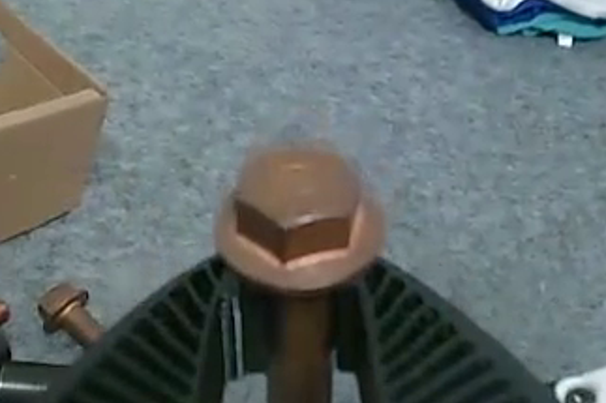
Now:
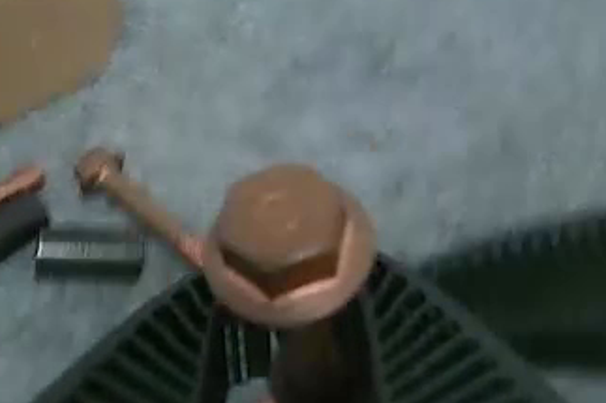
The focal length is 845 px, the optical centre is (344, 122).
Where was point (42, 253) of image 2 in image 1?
[2, 386]
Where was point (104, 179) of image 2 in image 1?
[66, 314]
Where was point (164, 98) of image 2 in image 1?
[129, 236]
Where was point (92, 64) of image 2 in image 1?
[64, 201]
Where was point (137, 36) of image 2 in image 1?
[108, 174]
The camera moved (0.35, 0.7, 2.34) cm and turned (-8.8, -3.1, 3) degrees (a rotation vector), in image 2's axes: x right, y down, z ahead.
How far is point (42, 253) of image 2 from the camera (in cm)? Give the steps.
Same point in image 1: (2, 386)
Lens distortion: small
With the camera's turn undone = (2, 386) rotated by (8.8, 3.1, -3) degrees = (75, 261)
Parallax in x = 75 - 42 = 33 px
Pixels from centre = 75 - 344 = -269 px
Depth = (focal length × move right - pixels from centre × move ahead) / parallax = (845 × 0.35 - (-269) × 2.34) / 33 = (295.75 - (-629.46)) / 33 = 925.21 / 33 = 28.0 cm
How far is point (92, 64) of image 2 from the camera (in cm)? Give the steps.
Same point in image 1: (64, 201)
Lens distortion: small
With the camera's turn undone = (64, 201) rotated by (8.8, 3.1, -3) degrees = (116, 84)
Parallax in x = 116 - 92 = 24 px
Pixels from centre = 116 - 344 = -228 px
Depth = (focal length × move right - pixels from centre × move ahead) / parallax = (845 × 0.35 - (-228) × 2.34) / 24 = (295.75 - (-533.52)) / 24 = 829.27 / 24 = 34.6 cm
